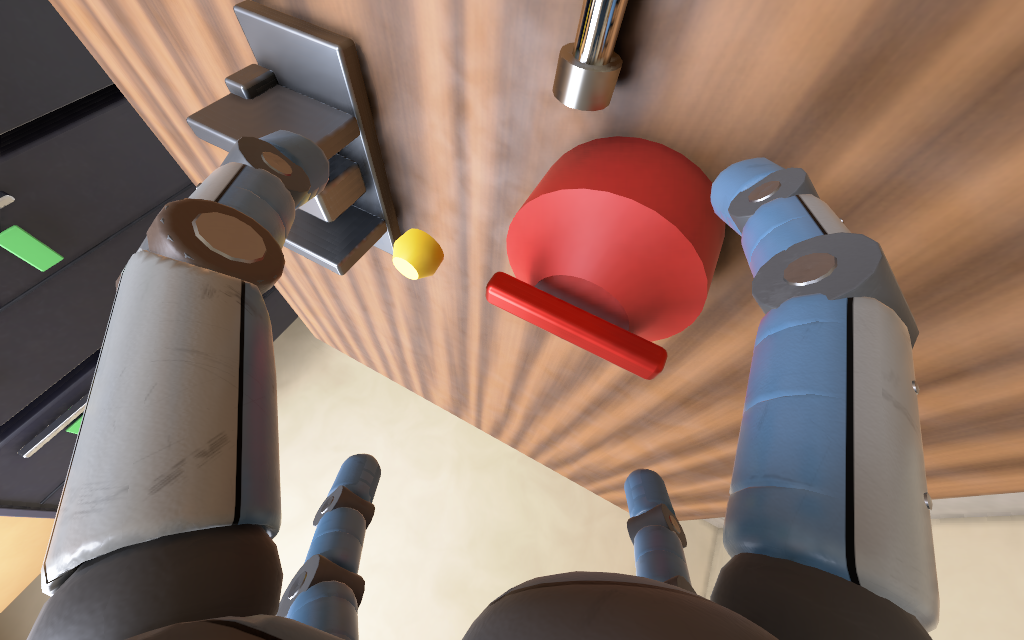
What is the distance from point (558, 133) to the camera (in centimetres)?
19.8

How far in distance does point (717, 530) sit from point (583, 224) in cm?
374.3

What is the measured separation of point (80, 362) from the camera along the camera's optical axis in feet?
5.573

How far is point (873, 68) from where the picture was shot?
126 mm

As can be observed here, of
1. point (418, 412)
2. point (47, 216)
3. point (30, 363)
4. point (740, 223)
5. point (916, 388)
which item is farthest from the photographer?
point (418, 412)

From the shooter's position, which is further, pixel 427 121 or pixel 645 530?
pixel 427 121

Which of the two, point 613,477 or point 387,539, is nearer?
point 613,477

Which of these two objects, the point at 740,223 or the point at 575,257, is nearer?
the point at 740,223

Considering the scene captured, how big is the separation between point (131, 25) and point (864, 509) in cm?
50.4

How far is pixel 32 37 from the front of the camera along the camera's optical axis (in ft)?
3.864

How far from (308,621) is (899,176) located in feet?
0.864

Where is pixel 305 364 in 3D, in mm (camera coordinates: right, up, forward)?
(-1904, -410, 3440)

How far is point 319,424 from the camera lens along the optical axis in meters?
3.185

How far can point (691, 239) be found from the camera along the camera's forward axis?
0.159 meters

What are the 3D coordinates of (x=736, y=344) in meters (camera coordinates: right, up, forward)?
(0.153, -0.017, 0.254)

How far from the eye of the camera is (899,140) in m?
0.137

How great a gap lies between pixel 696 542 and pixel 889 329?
369.7 centimetres

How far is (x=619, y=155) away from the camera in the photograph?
0.570ft

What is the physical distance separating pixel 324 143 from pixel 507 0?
0.131 metres

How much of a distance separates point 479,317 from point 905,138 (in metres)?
0.328

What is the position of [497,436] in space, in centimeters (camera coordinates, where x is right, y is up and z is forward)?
(-3.0, -24.3, 77.9)

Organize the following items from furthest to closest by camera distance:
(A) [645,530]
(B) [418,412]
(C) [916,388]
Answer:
(B) [418,412], (A) [645,530], (C) [916,388]

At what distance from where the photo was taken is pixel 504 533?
2.896 metres
